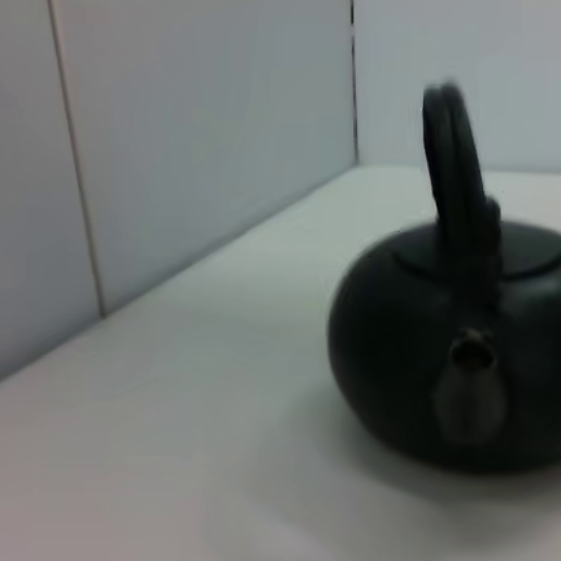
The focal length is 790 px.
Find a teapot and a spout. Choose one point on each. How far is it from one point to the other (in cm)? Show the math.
Teapot: pixel (475, 288), depth ≈ 31.0 cm
Spout: pixel (470, 395), depth ≈ 28.5 cm
Difference in the image plane ≈ 3.8 cm
Depth difference = 31.0 - 28.5 = 2.5 cm
Total distance = √(difference in the image plane² + depth difference²) = √(3.8² + 2.5²) = 4.5 cm
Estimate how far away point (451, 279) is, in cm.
31.7
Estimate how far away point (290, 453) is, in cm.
36.5
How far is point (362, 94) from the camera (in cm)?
81.7
